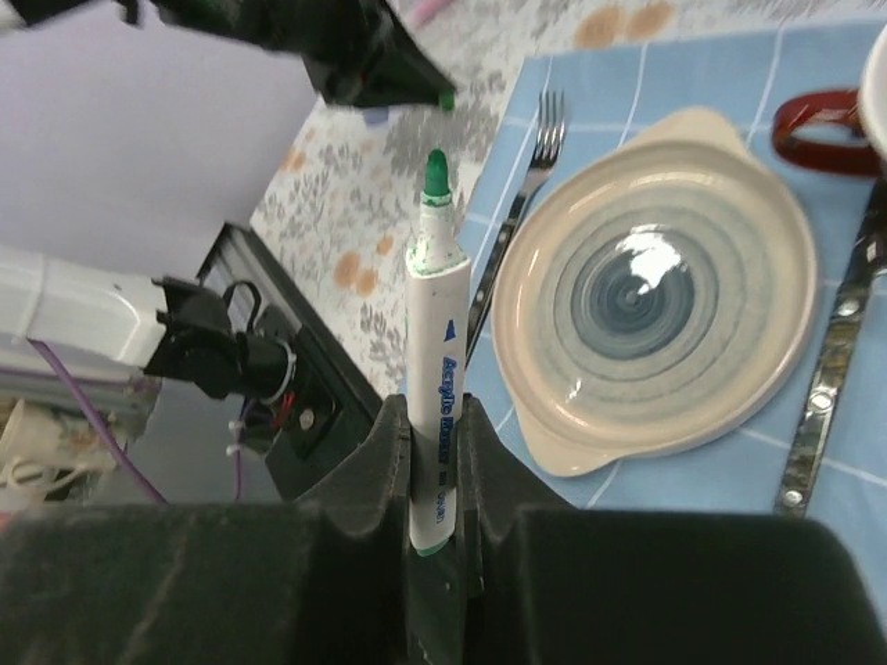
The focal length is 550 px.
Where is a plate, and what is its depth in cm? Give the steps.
Location: (654, 297)
Opposite edges: (510, 392), (799, 209)
Apparent span = sqrt((799 - 510)**2 + (392 - 209)**2) = 342 px
Actual span ~ 18.0 cm
Distance from the camera = focal length * actual span / apparent span = 550 * 18.0 / 342 = 28.9 cm
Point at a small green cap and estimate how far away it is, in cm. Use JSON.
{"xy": [435, 172], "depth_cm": 9.4}
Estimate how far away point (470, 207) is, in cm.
44.0
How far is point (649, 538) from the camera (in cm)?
3.3
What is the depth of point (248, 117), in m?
0.699
